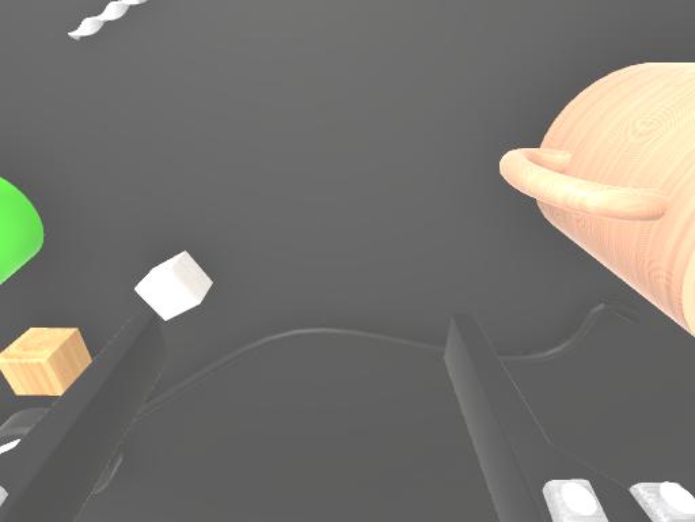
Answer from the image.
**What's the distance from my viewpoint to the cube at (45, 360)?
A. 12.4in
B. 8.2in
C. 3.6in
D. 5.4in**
B

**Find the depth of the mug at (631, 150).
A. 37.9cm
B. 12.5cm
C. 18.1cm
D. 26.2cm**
B

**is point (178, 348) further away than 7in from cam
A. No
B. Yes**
B

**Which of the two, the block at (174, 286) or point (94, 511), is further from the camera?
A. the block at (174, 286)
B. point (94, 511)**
B

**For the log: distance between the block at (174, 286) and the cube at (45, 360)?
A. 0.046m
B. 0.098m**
B

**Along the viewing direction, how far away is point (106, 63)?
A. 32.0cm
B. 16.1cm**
B

